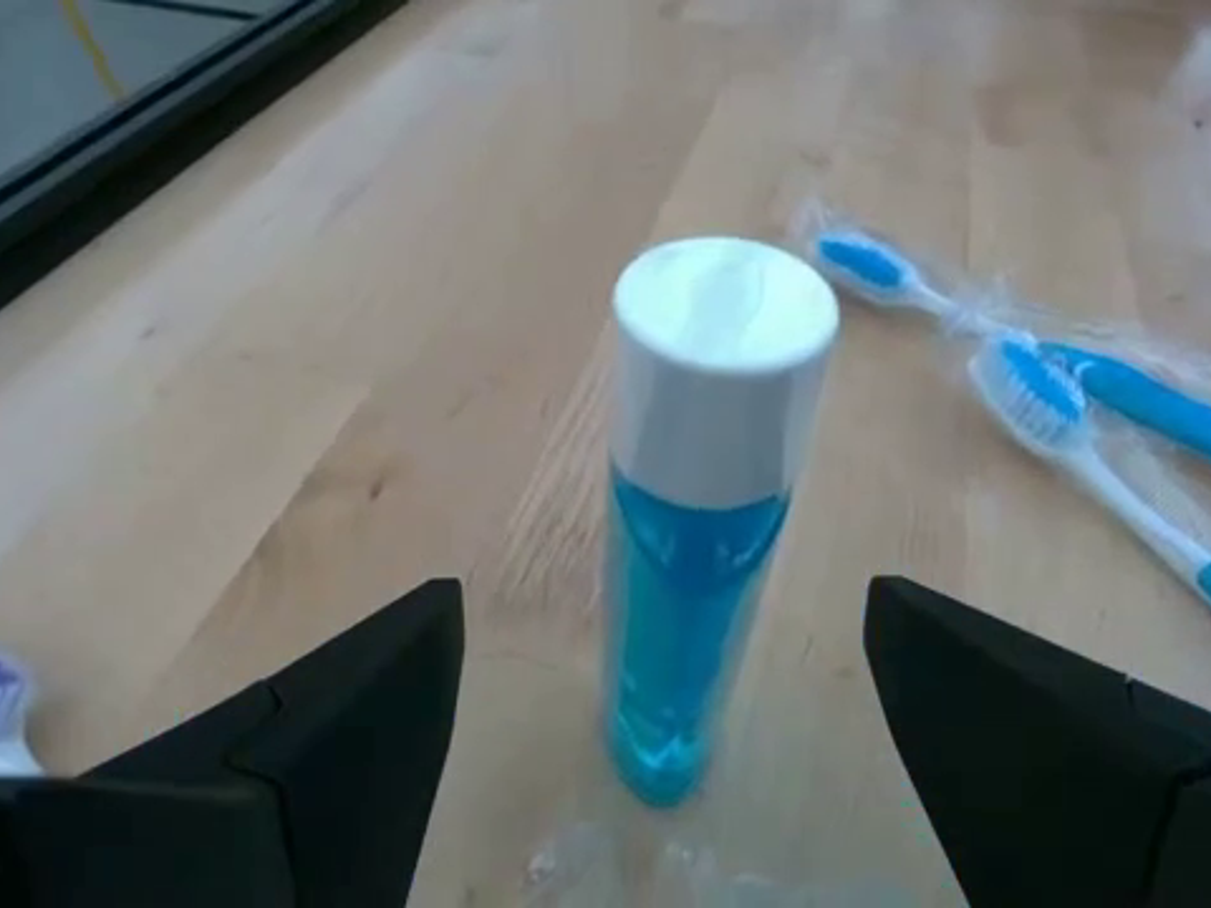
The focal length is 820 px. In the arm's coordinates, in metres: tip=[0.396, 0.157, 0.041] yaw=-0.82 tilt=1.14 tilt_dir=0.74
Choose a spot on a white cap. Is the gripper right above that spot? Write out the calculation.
White cap: pixel (720, 379)
Spot straight below the gripper: (660, 604)
Gap right in the image ≈ 0.003 m
Gap up in the image ≈ -0.006 m, ignoring height (the point only appears above the landing spot because of the viewpoint)
Image right, in the arm's axes = (cos(yaw), sin(yaw)) = (cos(-0.82), sin(-0.82)) = (0.682, -0.731)
Image up, in the arm's axes = (-sin(yaw), cos(yaw)) = (0.731, 0.682)
Move = gap right × image right + gap up × image up = 0.003 × (0.682, -0.731) + (-0.006) × (0.731, 0.682) = (-0.002, -0.006) m
Target = tip + move = (0.396, 0.157) + (-0.002, -0.006) = (0.394, 0.151) m
Length of the move = √((-0.002)² + (-0.006)²) = 0.006 m
Lined up (within 0.02 m)? 0.006 < 0.02, so yes
